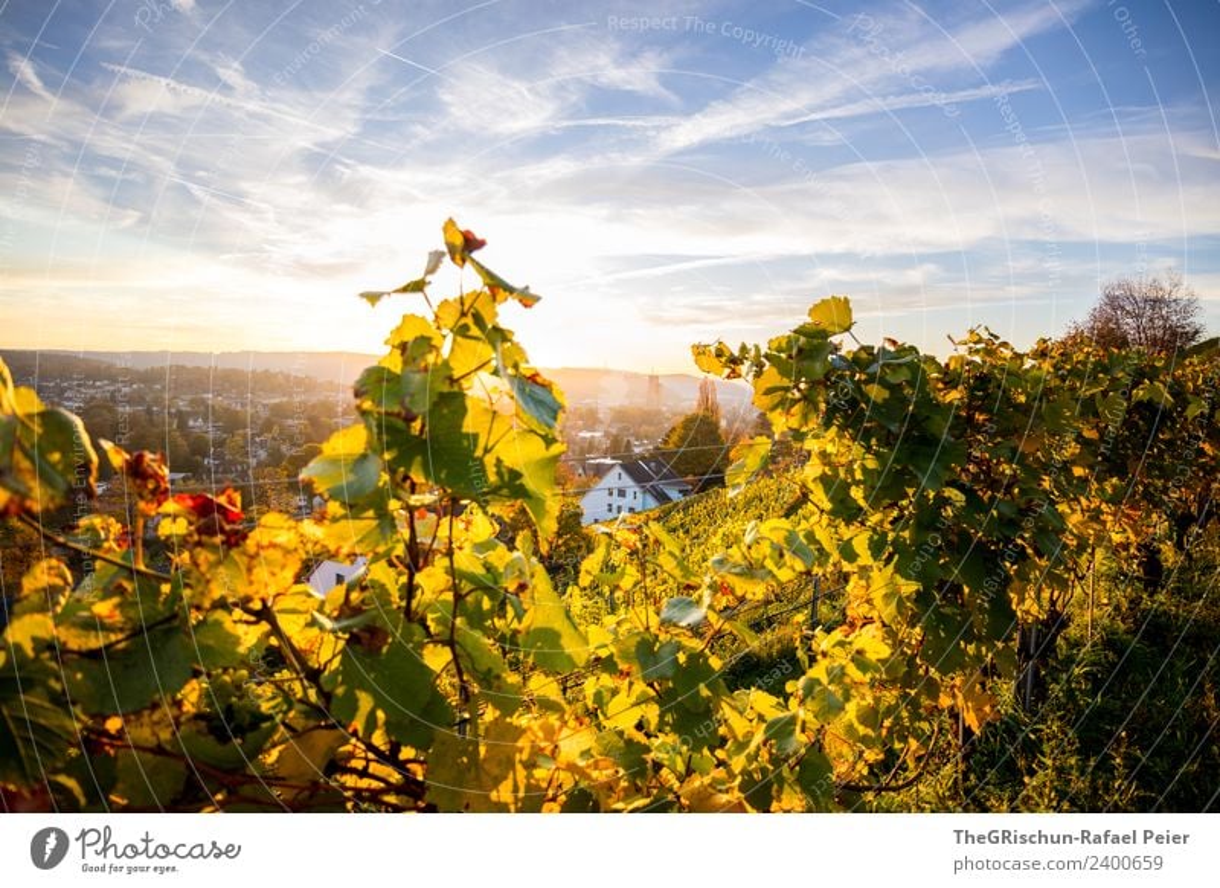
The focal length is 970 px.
Q1. Range to the green leaf near (389, 690), in m?
A1. 0.988

Q2. the depth at the point at (467, 339), in m?
A2. 0.996

Q3. What's the distance between the green leaf near (389, 690) and the vine stem near (455, 620), in m?
A3. 0.114

Q4. how far is it the point at (467, 339) to the point at (255, 759)
Give it in m.
A4. 0.486

Q5. Work out how far the point at (32, 734) is from the point at (365, 522). Give it in m.
A5. 0.357

Q6. Estimate depth: the point at (255, 759). Give it in m.
A6. 1.005

